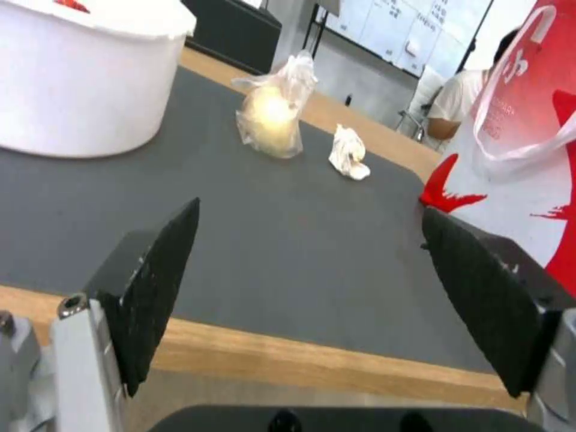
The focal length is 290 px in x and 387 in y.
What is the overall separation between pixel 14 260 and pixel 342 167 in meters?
0.375

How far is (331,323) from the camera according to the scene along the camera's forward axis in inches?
9.07

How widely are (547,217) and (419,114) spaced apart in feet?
7.838

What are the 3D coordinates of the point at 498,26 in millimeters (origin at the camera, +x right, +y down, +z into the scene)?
(2405, -1637, 3289)

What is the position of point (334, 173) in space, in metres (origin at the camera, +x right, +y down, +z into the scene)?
(0.071, -0.051, 0.437)

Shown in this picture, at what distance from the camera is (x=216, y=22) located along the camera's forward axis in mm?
576

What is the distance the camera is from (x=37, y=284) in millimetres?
158

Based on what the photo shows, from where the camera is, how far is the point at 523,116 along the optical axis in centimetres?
34.5

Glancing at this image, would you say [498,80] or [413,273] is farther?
[498,80]

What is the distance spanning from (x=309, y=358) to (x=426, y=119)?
256.8 centimetres

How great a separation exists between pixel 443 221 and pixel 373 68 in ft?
11.874

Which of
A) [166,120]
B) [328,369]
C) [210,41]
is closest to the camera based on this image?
[328,369]

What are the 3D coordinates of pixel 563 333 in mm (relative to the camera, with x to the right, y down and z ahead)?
(64, 20, 68)

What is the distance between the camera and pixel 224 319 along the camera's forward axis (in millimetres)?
193

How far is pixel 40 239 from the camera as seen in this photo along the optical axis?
0.577 feet

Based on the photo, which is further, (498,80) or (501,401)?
(498,80)

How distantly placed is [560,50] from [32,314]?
48.7 centimetres

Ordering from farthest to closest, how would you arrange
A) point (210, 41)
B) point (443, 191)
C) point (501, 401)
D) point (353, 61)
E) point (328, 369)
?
point (353, 61), point (210, 41), point (443, 191), point (501, 401), point (328, 369)

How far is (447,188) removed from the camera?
46.0 cm

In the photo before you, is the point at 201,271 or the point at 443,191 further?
the point at 443,191

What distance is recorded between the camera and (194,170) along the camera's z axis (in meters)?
0.292

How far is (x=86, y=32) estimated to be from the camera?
7.12 inches

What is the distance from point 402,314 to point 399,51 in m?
3.376
